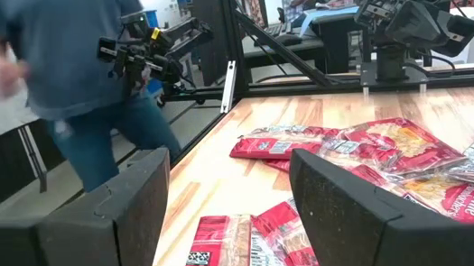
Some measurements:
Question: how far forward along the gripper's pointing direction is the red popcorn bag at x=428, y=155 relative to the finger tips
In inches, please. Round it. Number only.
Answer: 9

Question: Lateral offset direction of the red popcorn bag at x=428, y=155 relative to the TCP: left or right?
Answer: right

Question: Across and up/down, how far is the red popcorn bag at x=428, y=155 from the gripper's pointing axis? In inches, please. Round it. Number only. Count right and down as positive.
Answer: 11, 5

